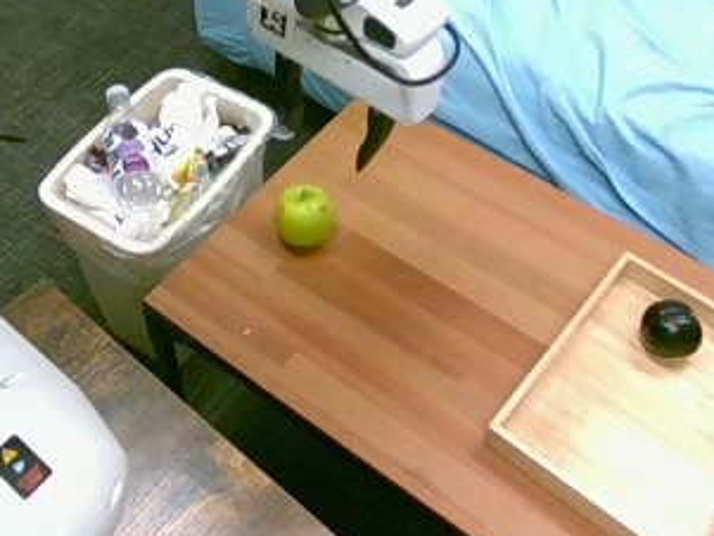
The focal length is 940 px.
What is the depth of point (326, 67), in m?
0.855
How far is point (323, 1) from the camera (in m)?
0.669
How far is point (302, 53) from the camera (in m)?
0.867
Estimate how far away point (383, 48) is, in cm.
77.9
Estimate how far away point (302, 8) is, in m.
0.672
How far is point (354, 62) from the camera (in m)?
0.826
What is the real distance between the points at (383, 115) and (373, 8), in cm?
12.1
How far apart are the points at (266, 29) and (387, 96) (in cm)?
14.2
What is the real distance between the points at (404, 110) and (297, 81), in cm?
13.4
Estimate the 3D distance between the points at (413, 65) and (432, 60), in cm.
2.3
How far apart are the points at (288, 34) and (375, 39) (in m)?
0.121
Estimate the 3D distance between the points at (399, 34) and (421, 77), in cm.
4.7
